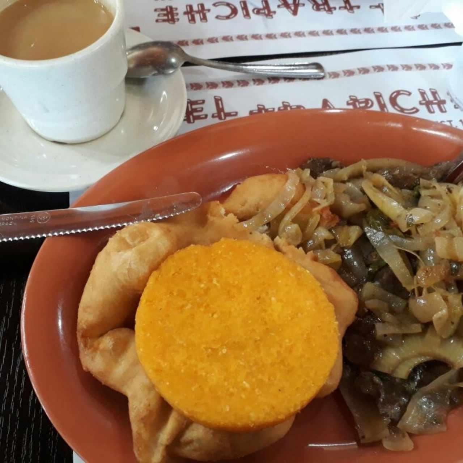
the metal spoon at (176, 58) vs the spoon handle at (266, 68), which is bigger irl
the metal spoon
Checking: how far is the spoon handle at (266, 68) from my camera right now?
~19.6 in
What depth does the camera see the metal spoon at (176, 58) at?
~18.7 in
